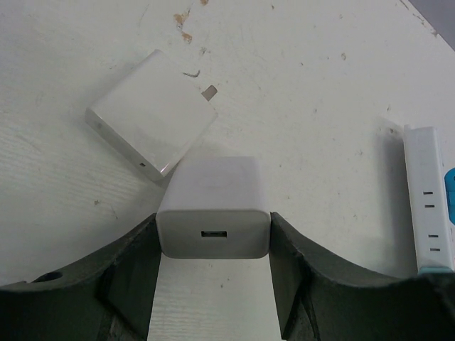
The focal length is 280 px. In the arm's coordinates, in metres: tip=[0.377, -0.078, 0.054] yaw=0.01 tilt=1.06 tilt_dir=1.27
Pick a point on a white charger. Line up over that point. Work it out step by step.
White charger: at (214, 214)
Spot straight below the gripper: (216, 218)
Gap right in the image ≈ -0.011 m
Gap up in the image ≈ 0.002 m
Image right, in the arm's axes = (cos(yaw), sin(yaw)) = (cos(0.01), sin(0.01)) = (1.000, 0.010)
Image up, in the arm's axes = (-sin(yaw), cos(yaw)) = (-0.010, 1.000)
Move = gap right * image right + gap up * image up = -0.011 * (1.000, 0.010) + 0.002 * (-0.010, 1.000) = (-0.011, 0.002) m
Target = tip + move = (0.377, -0.078) + (-0.011, 0.002) = (0.366, -0.076) m
Length of the move = sqrt((-0.011)^2 + 0.002^2) = 0.011 m
Lined up already (within 0.02 m)? 0.011 < 0.02, so yes
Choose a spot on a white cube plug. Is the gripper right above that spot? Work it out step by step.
White cube plug: at (153, 114)
Spot straight below the gripper: (216, 218)
Gap right in the image ≈ -0.031 m
Gap up in the image ≈ 0.057 m
Image right, in the arm's axes = (cos(yaw), sin(yaw)) = (cos(0.01), sin(0.01)) = (1.000, 0.010)
Image up, in the arm's axes = (-sin(yaw), cos(yaw)) = (-0.010, 1.000)
Move = gap right * image right + gap up * image up = -0.031 * (1.000, 0.010) + 0.057 * (-0.010, 1.000) = (-0.032, 0.057) m
Target = tip + move = (0.377, -0.078) + (-0.032, 0.057) = (0.345, -0.021) m
Length of the move = sqrt((-0.032)^2 + 0.057^2) = 0.065 m
Lined up (within 0.02 m)? 0.065 >= 0.02, so no
